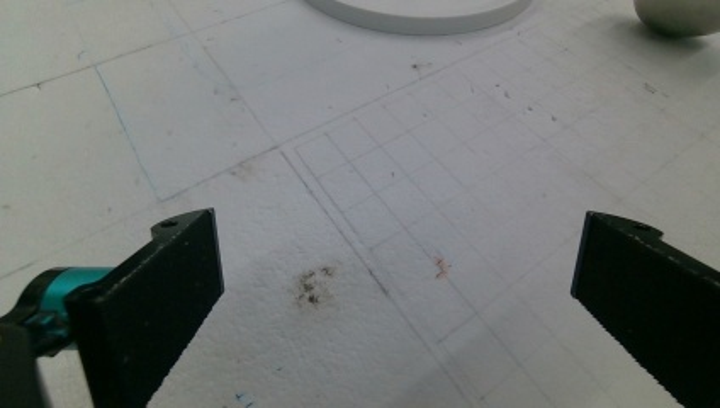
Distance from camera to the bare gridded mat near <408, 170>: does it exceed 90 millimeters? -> yep
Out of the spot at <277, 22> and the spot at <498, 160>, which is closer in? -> Comparing the spot at <277, 22> with the spot at <498, 160>, the nearer to the camera is the spot at <498, 160>.
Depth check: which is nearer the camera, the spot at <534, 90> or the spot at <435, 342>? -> Between the spot at <534, 90> and the spot at <435, 342>, the one more in the foreground is the spot at <435, 342>.
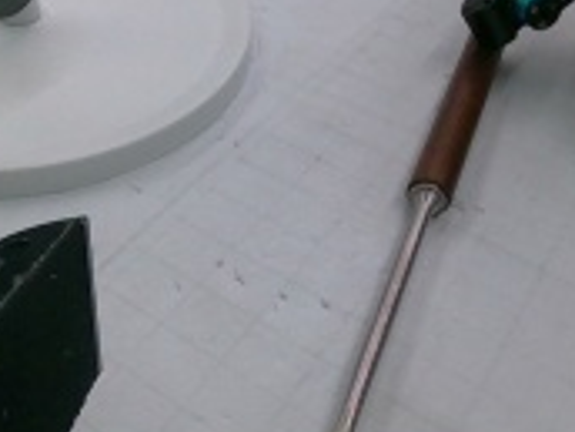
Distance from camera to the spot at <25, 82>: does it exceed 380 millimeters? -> nope
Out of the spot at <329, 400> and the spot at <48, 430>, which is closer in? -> Comparing the spot at <329, 400> with the spot at <48, 430>, the nearer to the camera is the spot at <48, 430>.
